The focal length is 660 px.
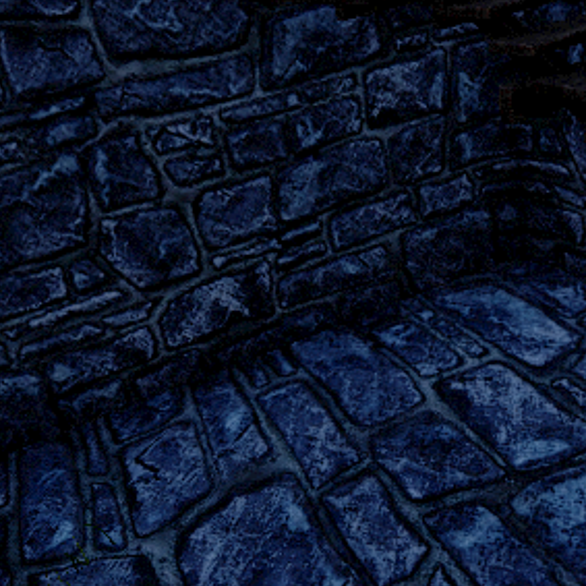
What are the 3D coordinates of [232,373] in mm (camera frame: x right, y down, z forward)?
(-580, 710, 6417)

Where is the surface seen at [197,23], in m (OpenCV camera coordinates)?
(-0.77, -2.19, 5.05)

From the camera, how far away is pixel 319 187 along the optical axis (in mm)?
6094

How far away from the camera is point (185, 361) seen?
6.29 m

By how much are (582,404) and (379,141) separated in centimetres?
275

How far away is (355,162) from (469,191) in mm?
1384

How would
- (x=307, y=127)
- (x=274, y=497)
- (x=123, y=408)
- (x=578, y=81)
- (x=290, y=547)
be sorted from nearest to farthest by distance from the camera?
(x=578, y=81)
(x=290, y=547)
(x=274, y=497)
(x=307, y=127)
(x=123, y=408)

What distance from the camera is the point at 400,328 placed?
21.6 feet

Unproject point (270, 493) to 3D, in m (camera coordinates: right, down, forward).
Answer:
(-0.18, 1.40, 5.09)

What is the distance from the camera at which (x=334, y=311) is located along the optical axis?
6.72 m

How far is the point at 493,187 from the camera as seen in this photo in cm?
686

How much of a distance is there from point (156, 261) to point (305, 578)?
2720mm

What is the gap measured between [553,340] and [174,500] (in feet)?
11.3

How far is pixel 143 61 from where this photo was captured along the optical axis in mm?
5009

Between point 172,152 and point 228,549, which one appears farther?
point 172,152

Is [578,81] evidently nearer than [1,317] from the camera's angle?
Yes

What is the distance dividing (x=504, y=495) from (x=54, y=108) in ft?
13.9

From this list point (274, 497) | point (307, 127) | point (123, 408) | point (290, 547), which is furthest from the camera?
point (123, 408)

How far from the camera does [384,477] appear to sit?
16.6ft

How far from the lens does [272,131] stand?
5.68 metres

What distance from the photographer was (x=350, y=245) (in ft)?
21.3

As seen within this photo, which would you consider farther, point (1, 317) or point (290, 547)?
point (1, 317)

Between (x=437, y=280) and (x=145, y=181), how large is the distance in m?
3.30
